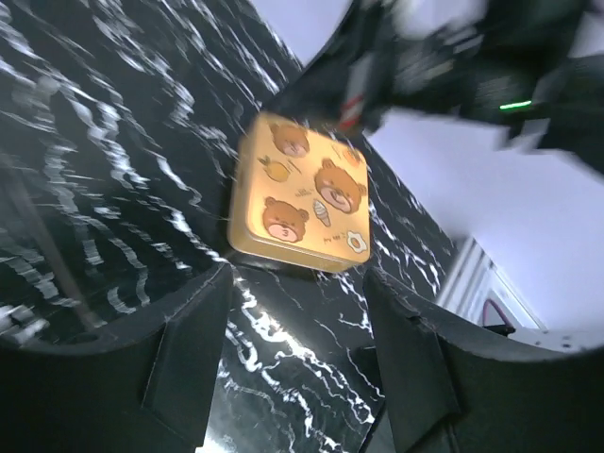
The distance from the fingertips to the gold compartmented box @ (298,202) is 32 cm.
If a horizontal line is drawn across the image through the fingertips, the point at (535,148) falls above it.
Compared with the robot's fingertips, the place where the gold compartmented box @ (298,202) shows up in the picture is higher.
